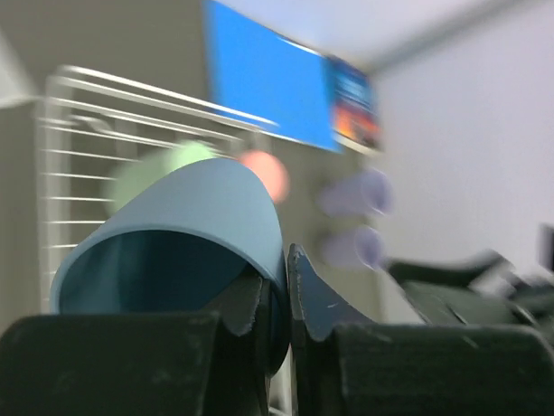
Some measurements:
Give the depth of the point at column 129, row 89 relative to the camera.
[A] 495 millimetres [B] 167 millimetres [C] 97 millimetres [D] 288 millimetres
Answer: [A]
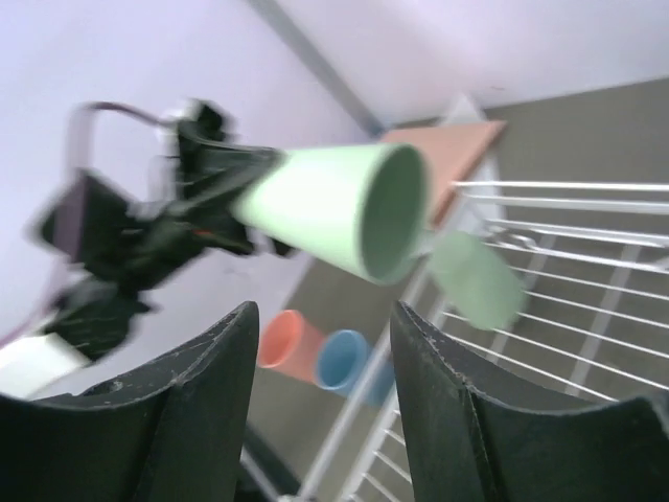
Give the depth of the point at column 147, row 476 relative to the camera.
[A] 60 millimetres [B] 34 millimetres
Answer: [A]
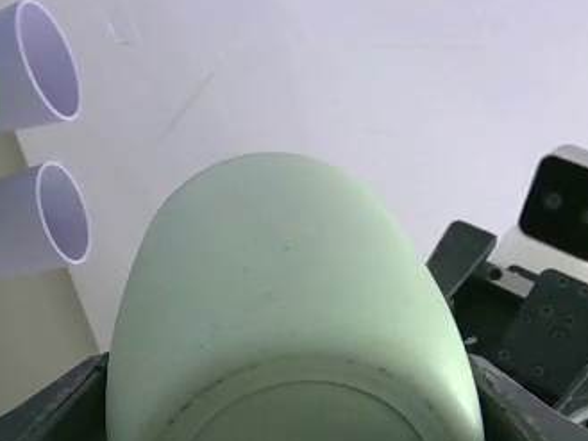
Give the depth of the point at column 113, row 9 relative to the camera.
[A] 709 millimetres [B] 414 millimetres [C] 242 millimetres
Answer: [A]
